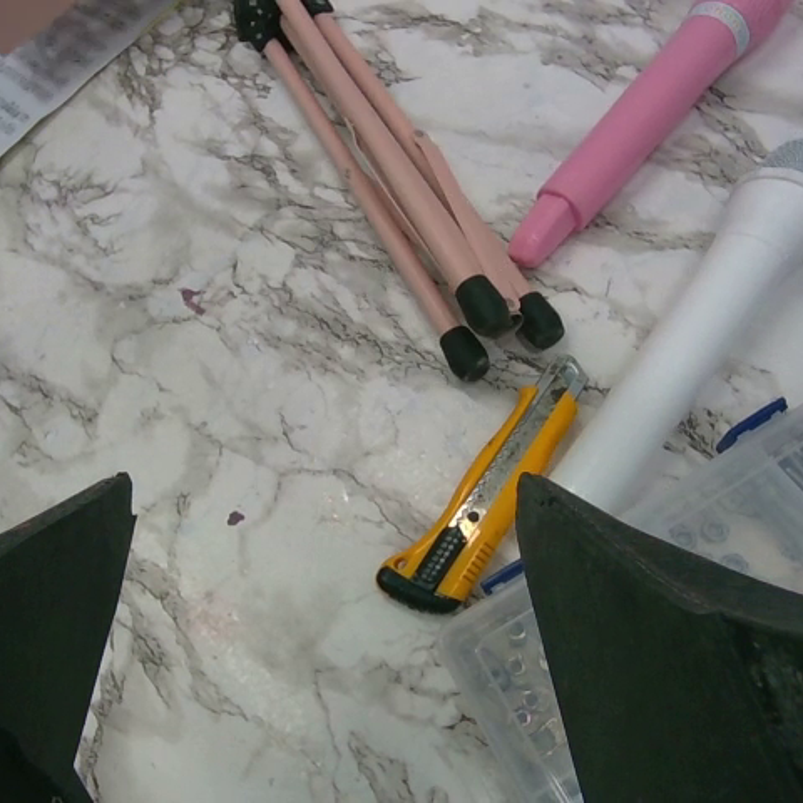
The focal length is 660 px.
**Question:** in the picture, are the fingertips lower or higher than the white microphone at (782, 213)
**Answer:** lower

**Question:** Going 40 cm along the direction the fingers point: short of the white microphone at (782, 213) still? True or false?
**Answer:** false

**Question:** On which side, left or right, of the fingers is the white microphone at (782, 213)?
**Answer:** right

